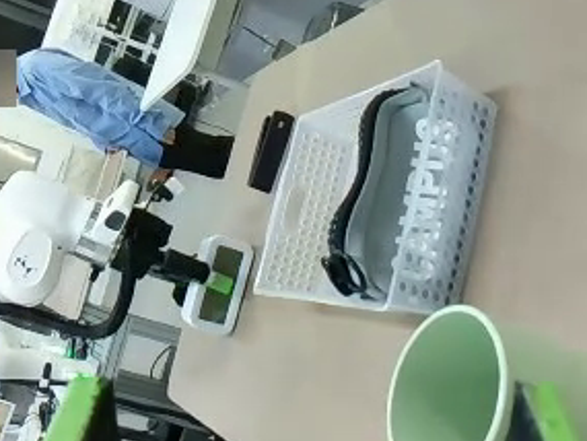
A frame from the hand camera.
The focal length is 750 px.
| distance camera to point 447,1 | 86 centimetres |
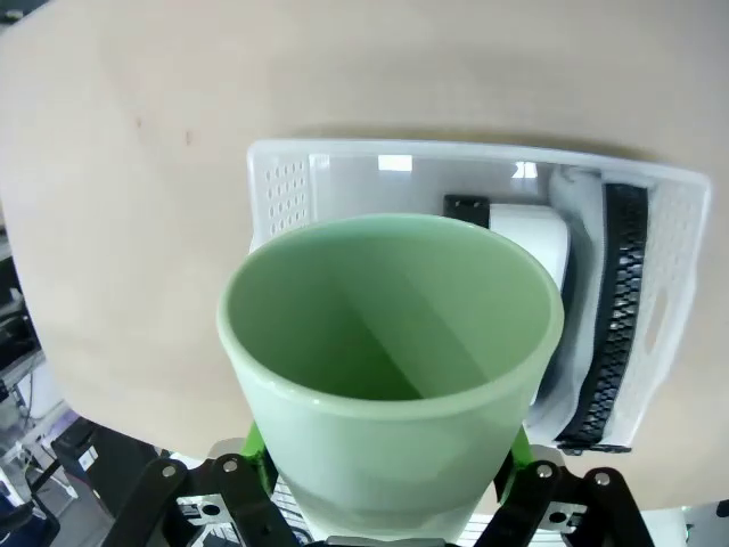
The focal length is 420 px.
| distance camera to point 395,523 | 9 centimetres |
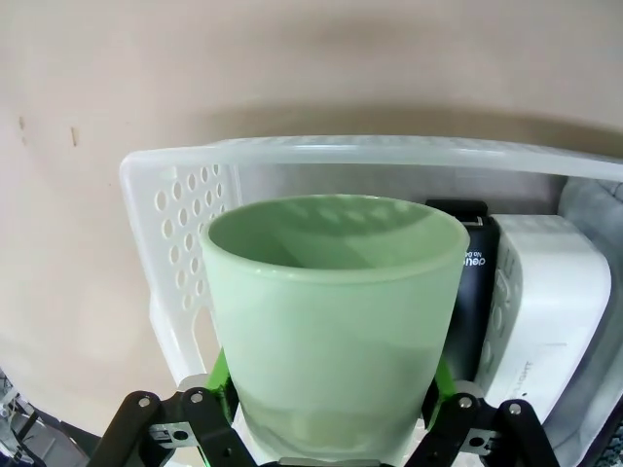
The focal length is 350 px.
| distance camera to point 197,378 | 11 centimetres |
